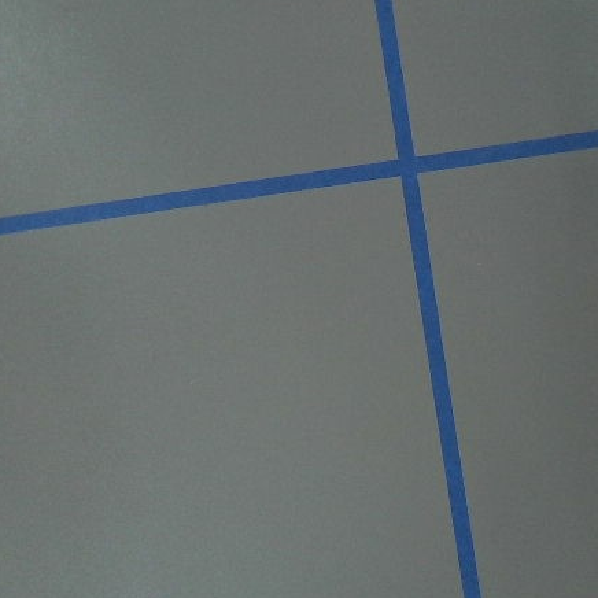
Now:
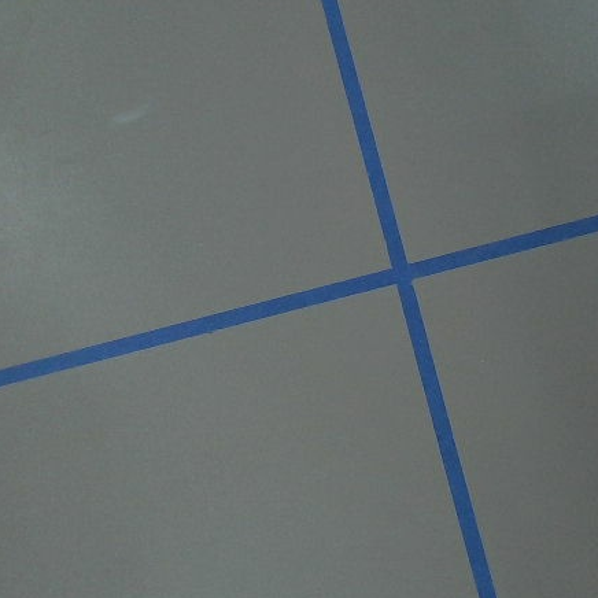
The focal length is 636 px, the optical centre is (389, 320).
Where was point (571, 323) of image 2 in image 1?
[573, 235]
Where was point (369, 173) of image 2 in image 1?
[385, 57]
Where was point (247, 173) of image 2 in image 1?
[258, 43]
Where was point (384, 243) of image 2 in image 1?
[393, 132]
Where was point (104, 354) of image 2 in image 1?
[94, 216]
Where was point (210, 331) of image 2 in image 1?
[205, 203]
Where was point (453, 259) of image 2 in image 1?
[461, 157]
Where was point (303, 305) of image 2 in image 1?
[303, 187]
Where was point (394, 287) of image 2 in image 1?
[398, 179]
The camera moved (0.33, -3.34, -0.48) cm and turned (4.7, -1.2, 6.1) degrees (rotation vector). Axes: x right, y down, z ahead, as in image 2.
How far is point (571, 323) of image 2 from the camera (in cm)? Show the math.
In image 1: (573, 235)
Lens distortion: small
With the camera's turn undone = (573, 235) rotated by (-4.7, 1.2, -6.1) degrees = (579, 268)
Shift in y = 268 - 323 = -55 px
Pixels from centre = 268 - 320 = -52 px
Depth = (focal length * move down - pixels from centre * move ahead) / shift = (636 * (-3.34) - (-52) * (-0.48)) / (-55) = (-2124.24 - 24.96) / (-55) = -2149.2 / (-55) = 39.1 cm
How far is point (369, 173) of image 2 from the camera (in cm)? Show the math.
In image 1: (385, 57)
Lens distortion: small
With the camera's turn undone = (385, 57) rotated by (-4.7, 1.2, -6.1) degrees = (374, 117)
Shift in y = 117 - 173 = -56 px
Pixels from centre = 117 - 320 = -203 px
Depth = (focal length * move down - pixels from centre * move ahead) / shift = (636 * (-3.34) - (-203) * (-0.48)) / (-56) = (-2124.24 - 97.44) / (-56) = -2221.68 / (-56) = 39.7 cm
